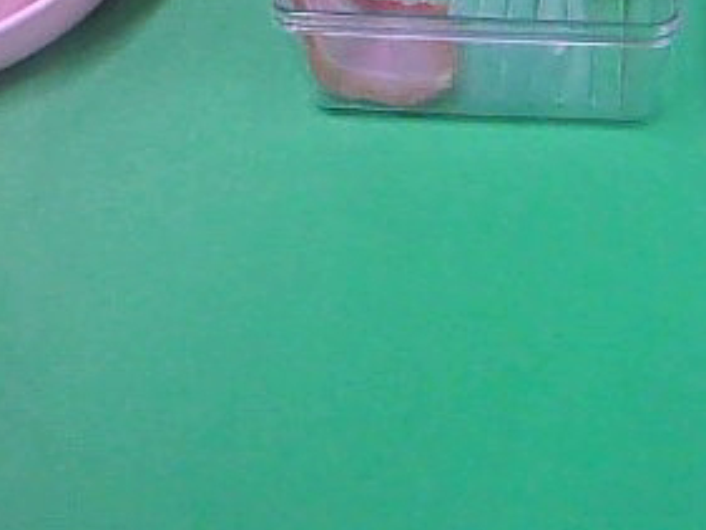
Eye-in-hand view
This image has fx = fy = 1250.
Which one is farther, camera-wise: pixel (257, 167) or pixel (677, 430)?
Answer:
pixel (257, 167)
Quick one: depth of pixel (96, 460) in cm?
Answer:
38.0 cm
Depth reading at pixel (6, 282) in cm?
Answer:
42.2 cm
